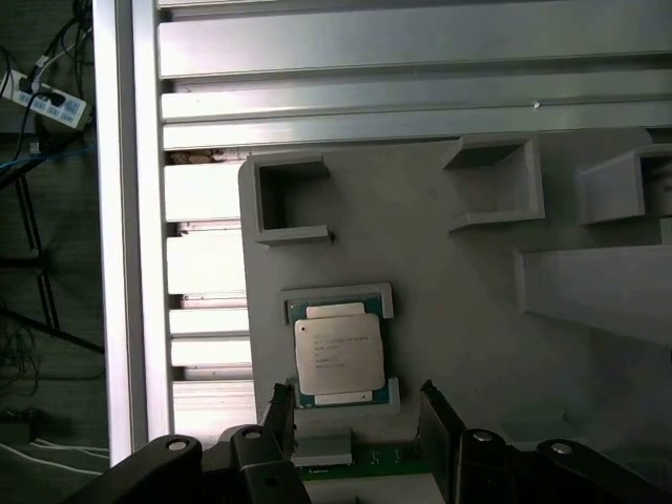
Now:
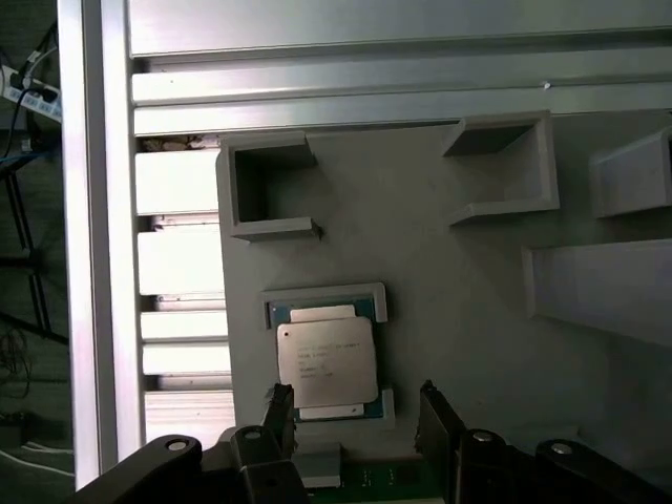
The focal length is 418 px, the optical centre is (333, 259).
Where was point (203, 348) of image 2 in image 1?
[226, 342]
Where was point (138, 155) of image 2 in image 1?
[167, 168]
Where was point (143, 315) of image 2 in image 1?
[171, 312]
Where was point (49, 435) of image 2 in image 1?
[57, 432]
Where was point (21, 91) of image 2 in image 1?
[30, 95]
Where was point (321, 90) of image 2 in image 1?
[333, 109]
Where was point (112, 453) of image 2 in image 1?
[143, 437]
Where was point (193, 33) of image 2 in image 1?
[217, 56]
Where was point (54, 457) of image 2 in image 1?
[62, 453]
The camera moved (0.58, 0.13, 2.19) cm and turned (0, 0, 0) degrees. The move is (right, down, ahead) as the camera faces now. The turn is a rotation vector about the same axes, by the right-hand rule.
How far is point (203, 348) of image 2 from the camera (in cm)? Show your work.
In image 1: (226, 342)
Lens distortion: small
Without the rotation = (226, 342) rotated by (0, 0, 0) degrees = (226, 342)
Parallax in x = 226 - 203 = 23 px
Pixels from centre = 226 - 333 = -107 px
Depth = (focal length · move right - pixels from centre · move ahead) / parallax = (418 · 0.58 - (-107) · 2.19) / 23 = (242.44 - (-234.33)) / 23 = 476.77 / 23 = 20.7 cm
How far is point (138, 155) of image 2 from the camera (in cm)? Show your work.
In image 1: (167, 168)
Lens distortion: small
Without the rotation = (167, 168) rotated by (0, 0, 0) degrees = (167, 168)
Parallax in x = 167 - 138 = 29 px
Pixels from centre = 167 - 333 = -166 px
Depth = (focal length · move right - pixels from centre · move ahead) / parallax = (418 · 0.58 - (-166) · 2.19) / 29 = (242.44 - (-363.54)) / 29 = 605.98 / 29 = 20.9 cm
